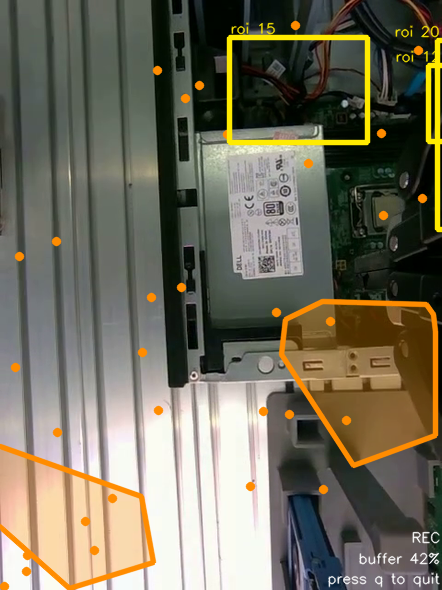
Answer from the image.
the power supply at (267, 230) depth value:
9 inches
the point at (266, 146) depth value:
9 inches
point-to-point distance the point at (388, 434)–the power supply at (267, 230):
11 inches
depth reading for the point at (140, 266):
15 inches
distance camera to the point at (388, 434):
14 inches
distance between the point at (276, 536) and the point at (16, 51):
23 inches
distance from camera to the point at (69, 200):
15 inches
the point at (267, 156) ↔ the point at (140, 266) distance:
8 inches
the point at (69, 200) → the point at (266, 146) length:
10 inches
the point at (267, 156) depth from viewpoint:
9 inches
